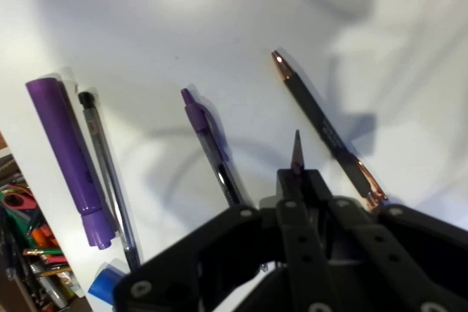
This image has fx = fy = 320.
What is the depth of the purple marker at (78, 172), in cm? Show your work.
True size ≈ 12.0 cm
Endpoints: (41, 78), (108, 246)
Apparent size = sqrt((108 - 41)^2 + (246 - 78)^2) = 181 px
Depth = focal length * true size / apparent size = 320 * 12.0 / 181 = 21.2 cm
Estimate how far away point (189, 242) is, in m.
0.104
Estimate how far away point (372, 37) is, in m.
0.209
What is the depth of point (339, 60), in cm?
21.2
